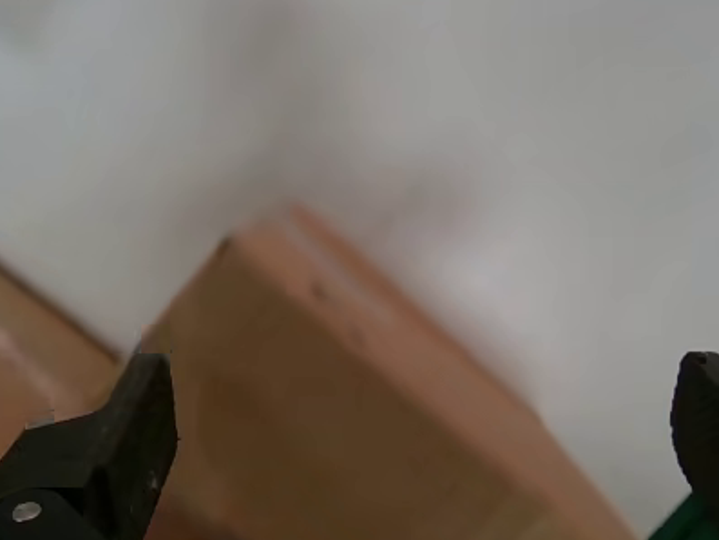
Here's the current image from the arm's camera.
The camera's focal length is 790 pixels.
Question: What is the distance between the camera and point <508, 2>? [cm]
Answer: I'd estimate 38.2 cm.

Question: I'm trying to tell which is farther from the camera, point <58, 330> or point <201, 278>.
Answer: Probably point <58, 330>.

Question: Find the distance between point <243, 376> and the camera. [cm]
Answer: That's 16.6 cm.

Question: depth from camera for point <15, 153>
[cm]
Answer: It's about 34.2 cm away.

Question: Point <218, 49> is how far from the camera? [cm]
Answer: Maybe 35.6 cm.

